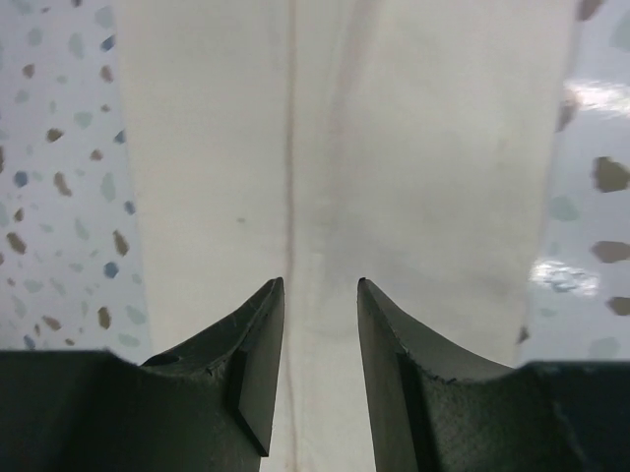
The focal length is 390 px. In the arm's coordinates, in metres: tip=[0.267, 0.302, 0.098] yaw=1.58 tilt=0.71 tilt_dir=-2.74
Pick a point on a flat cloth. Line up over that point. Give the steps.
Flat cloth: at (394, 147)
Going straight down, the gripper lands at: (366, 241)
Gap right in the picture ≈ 0.014 m
Gap up in the picture ≈ 0.054 m
Picture right, in the arm's axes = (cos(yaw), sin(yaw)) = (cos(1.58), sin(1.58)) = (-0.009, 1.000)
Picture up, in the arm's axes = (-sin(yaw), cos(yaw)) = (-1.000, -0.009)
Move = gap right × picture right + gap up × picture up = 0.014 × (-0.009, 1.000) + 0.054 × (-1.000, -0.009) = (-0.054, 0.014) m
Target = tip + move = (0.267, 0.302) + (-0.054, 0.014) = (0.213, 0.316) m
Distance to move = √((-0.054)² + 0.014²) = 0.056 m
Lined up already (within 0.02 m)? 0.056 ≥ 0.02, so no
